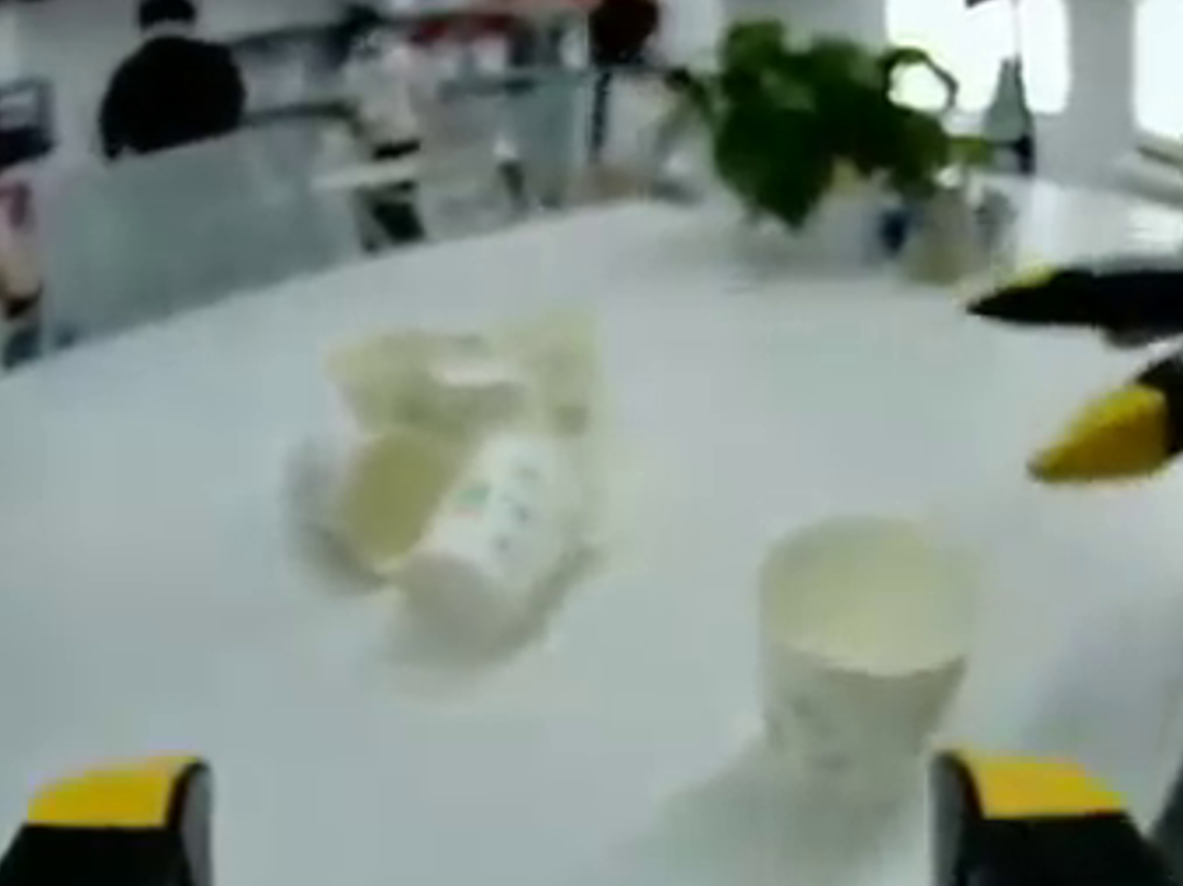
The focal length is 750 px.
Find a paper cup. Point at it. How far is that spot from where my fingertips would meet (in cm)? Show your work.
Where the fingertips would meet: pixel (537, 734), depth ≈ 12.4 cm
Paper cup: pixel (502, 541), depth ≈ 30.5 cm
Ahead = object depth - fingertip depth = 30.5 - 12.4 = 18.1 cm
Right of the fingertips ≈ -1.8 cm
Down from the fingertips ≈ -1.2 cm
Distance = √(ahead² + right² + down²) = √(18.1² + (-1.8)² + (-1.2)²) = 18.2 cm
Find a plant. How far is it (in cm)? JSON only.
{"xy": [806, 113], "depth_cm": 70.3}
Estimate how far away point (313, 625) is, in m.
0.342
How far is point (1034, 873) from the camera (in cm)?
6.6
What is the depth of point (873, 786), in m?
0.212
